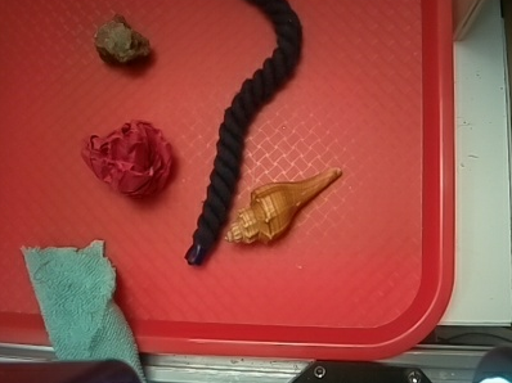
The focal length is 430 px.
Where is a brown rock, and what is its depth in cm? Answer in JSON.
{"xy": [120, 39], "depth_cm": 27.4}
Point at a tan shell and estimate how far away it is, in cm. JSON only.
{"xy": [274, 211], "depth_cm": 26.3}
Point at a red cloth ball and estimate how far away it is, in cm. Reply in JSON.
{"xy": [130, 160], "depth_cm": 26.1}
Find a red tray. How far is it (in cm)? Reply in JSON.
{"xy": [382, 73], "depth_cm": 29.8}
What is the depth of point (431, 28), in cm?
29.1
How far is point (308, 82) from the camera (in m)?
0.298
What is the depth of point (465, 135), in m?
0.296
